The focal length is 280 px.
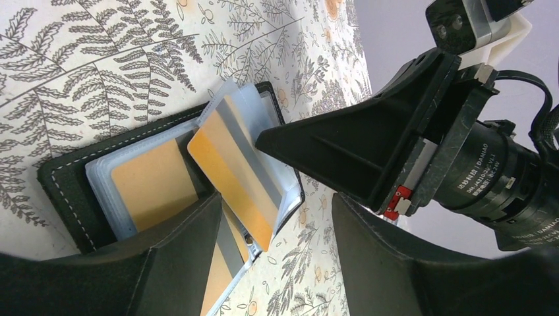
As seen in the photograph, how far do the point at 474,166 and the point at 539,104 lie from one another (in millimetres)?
412

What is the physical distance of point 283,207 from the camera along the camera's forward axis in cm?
20.9

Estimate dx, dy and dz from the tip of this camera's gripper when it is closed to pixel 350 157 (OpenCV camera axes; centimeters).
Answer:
(4.5, -2.1, 2.5)

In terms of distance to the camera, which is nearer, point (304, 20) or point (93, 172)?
point (93, 172)

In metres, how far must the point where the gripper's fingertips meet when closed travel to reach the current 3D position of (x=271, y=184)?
0.047

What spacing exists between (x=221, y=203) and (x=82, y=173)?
0.066 metres

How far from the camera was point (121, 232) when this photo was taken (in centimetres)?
10.7

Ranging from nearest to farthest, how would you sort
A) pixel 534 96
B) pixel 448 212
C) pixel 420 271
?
pixel 420 271 < pixel 534 96 < pixel 448 212

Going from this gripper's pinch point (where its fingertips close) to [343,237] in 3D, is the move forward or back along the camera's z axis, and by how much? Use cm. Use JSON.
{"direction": "back", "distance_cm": 2.6}

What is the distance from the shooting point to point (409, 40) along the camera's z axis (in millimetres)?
464

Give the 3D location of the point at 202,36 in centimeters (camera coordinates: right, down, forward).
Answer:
(-4.6, -7.2, 16.3)

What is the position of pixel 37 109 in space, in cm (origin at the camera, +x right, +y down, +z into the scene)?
(-8.4, -1.8, 9.6)

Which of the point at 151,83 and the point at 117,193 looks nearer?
the point at 117,193

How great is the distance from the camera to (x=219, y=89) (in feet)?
0.563

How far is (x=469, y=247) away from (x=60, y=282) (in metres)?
0.750

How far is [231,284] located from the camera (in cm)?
15.6

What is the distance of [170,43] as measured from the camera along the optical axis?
0.474 feet

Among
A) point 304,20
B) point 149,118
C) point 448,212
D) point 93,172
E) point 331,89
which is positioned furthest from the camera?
point 448,212

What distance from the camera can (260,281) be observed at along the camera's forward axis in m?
0.192

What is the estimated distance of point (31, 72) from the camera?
0.096m

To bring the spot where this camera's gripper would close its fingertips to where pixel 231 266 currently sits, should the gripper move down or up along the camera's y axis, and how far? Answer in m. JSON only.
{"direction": "down", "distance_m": 0.040}

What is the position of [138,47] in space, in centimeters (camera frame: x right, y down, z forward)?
(-6.6, -5.2, 12.9)

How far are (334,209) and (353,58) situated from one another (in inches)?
12.91

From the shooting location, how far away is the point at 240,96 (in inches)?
7.09

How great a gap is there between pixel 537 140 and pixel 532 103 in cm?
37.1

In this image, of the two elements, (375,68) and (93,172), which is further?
(375,68)

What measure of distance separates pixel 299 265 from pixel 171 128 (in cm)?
16.1
